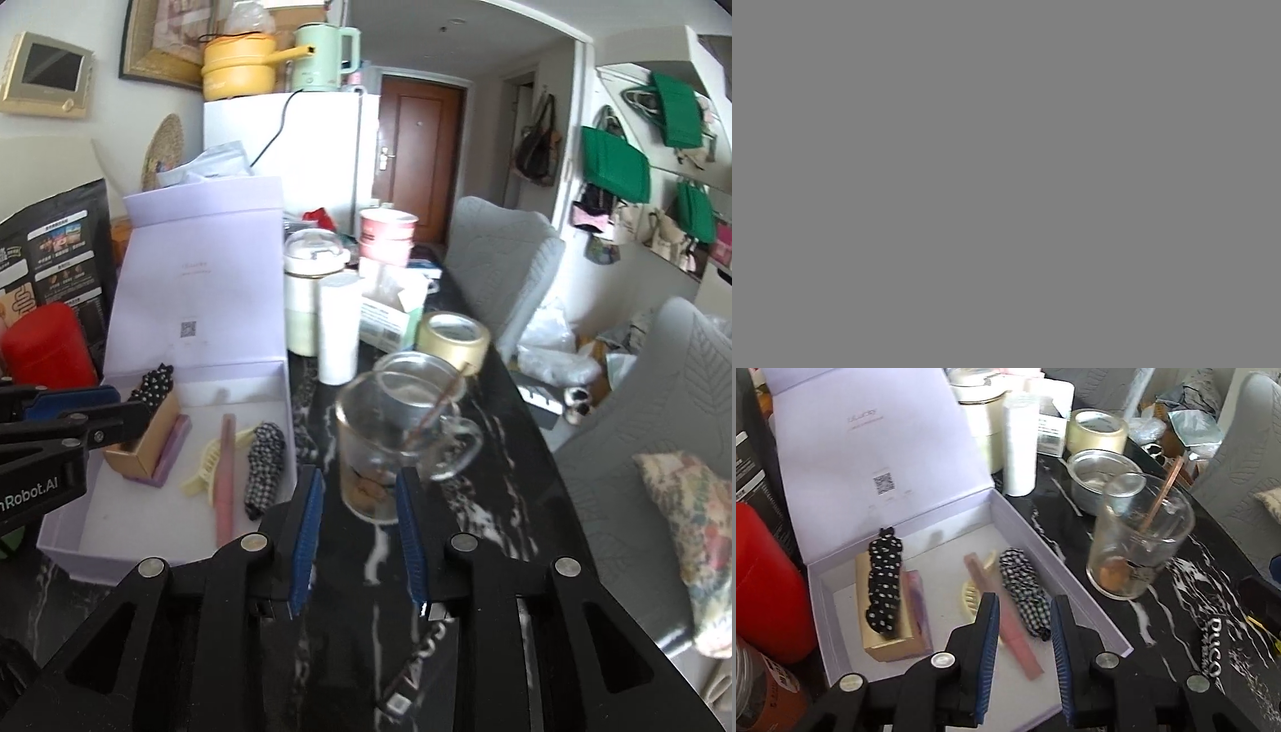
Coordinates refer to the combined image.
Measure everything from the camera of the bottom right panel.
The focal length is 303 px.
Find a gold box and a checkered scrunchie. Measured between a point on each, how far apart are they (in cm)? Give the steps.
Gold box: at (890, 642), depth: about 20.9 cm
Checkered scrunchie: at (1023, 589), depth: about 28.2 cm
Difference across the image: about 10.9 cm
Depth difference = 28.2 - 20.9 = 7.3 cm
Straight-line distance = sqrt(difference across the image^2 + depth difference^2) = sqrt(10.9^2 + 7.3^2) = 13.1 cm
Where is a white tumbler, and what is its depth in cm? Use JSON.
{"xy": [1021, 445], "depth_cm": 35.7}
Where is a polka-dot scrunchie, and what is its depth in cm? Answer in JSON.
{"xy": [883, 580], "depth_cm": 21.8}
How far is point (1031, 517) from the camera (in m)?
0.384
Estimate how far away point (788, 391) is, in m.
0.266
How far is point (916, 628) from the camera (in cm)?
24.7
